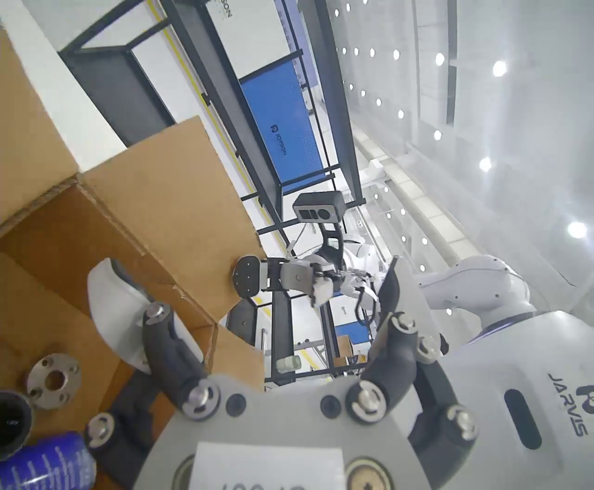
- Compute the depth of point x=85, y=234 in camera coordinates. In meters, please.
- I'd say 0.201 m.
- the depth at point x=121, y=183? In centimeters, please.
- 19.0 cm.
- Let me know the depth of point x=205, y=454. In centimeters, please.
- Estimated at 4.7 cm.
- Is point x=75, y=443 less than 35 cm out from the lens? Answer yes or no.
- yes
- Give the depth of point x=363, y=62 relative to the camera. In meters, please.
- 4.839 m or so.
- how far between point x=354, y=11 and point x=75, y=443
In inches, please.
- Looks like 259.3 in.
